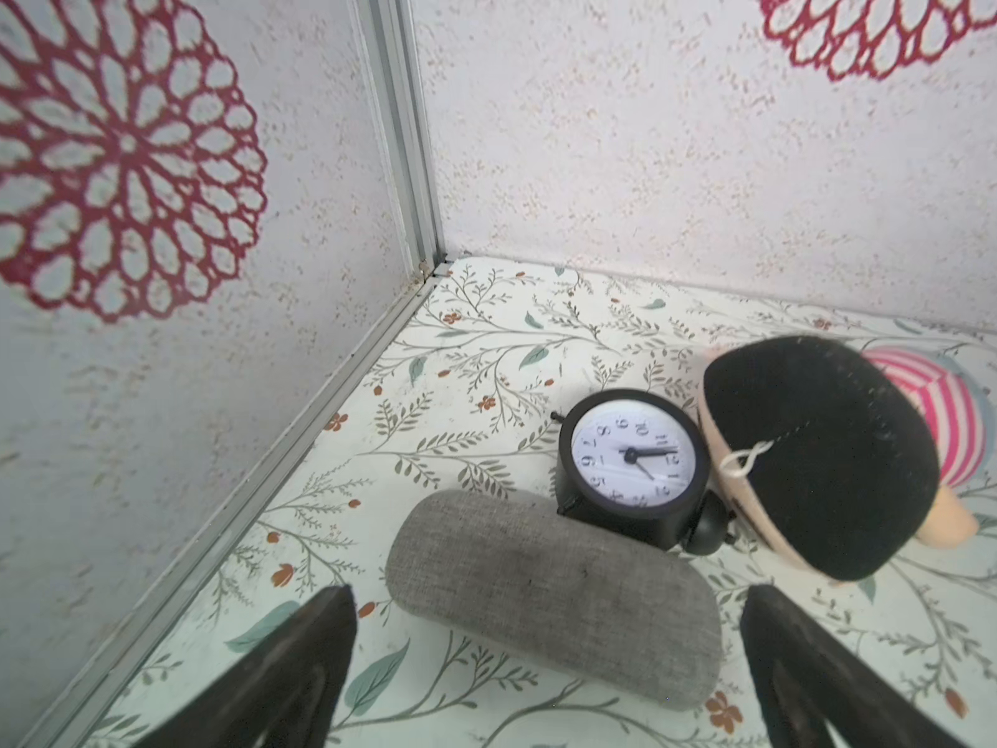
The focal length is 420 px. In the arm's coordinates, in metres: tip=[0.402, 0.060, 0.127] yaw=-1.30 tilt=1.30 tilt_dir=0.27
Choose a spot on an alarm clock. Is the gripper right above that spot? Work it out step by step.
Alarm clock: at (631, 453)
Spot straight below the gripper: (560, 728)
Gap right in the image: about 0.040 m
Gap up in the image: about 0.110 m
Image right, in the arm's axes = (cos(yaw), sin(yaw)) = (cos(-1.30), sin(-1.30)) = (0.267, -0.964)
Image up, in the arm's axes = (-sin(yaw), cos(yaw)) = (0.964, 0.267)
Move = gap right * image right + gap up * image up = 0.040 * (0.267, -0.964) + 0.110 * (0.964, 0.267) = (0.117, -0.009) m
Goal = tip + move = (0.402, 0.060) + (0.117, -0.009) = (0.519, 0.051) m
Length of the move = sqrt(0.117^2 + (-0.009)^2) = 0.117 m
Lined up (within 0.02 m)? 0.117 >= 0.02, so no
